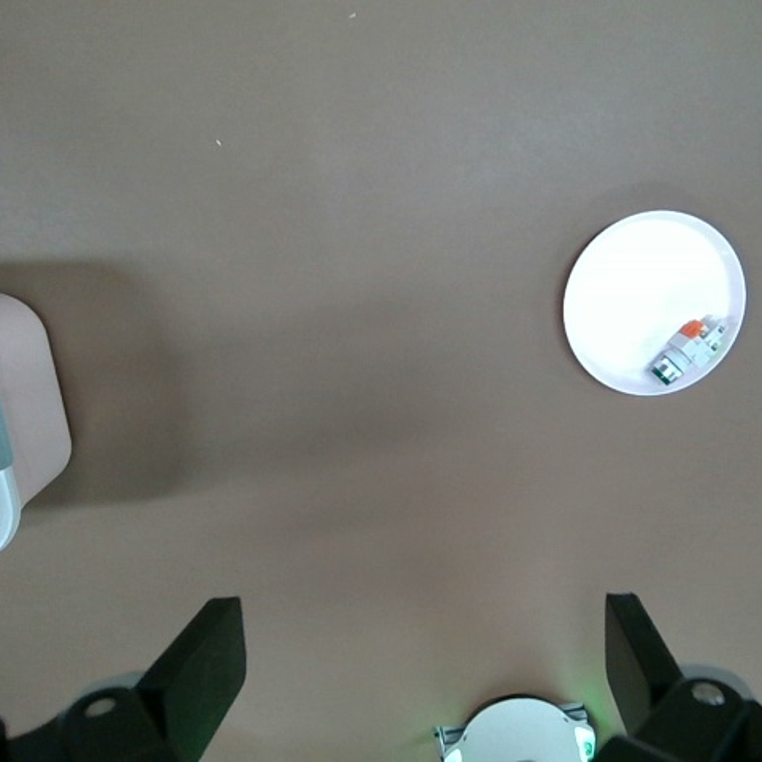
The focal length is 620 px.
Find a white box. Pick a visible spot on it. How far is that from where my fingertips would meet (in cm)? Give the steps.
Where the fingertips would meet: pixel (425, 607), depth: about 16.4 cm
White box: pixel (11, 437), depth: about 50.5 cm
Ahead = object depth - fingertip depth = 50.5 - 16.4 = 34.1 cm
Right of the fingertips: about -36.6 cm
Down from the fingertips: about -1.5 cm
Total distance = sqrt(ahead^2 + right^2 + down^2) = sqrt(34.1^2 + (-36.6)^2 + (-1.5)^2) = 50.0 cm
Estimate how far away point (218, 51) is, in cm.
54.5
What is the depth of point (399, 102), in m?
0.56
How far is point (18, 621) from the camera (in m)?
0.69
